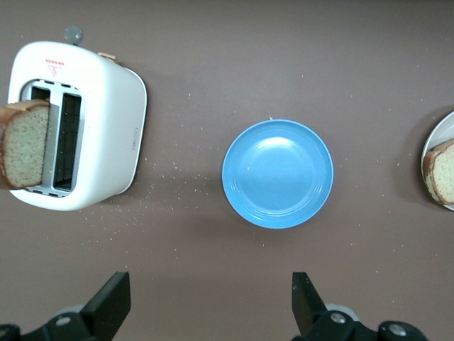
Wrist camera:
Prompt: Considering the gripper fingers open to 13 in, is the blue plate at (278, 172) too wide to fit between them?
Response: No.

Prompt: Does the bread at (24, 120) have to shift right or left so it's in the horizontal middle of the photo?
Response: Right.

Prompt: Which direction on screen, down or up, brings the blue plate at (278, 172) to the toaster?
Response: Up.

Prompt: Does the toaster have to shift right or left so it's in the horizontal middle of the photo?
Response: Right.

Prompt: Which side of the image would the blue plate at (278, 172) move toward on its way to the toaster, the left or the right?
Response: Left.

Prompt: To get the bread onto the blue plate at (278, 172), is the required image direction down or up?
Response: Down.

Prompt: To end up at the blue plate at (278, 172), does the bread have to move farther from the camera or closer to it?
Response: Farther.

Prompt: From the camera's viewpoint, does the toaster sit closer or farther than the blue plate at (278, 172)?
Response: Closer.

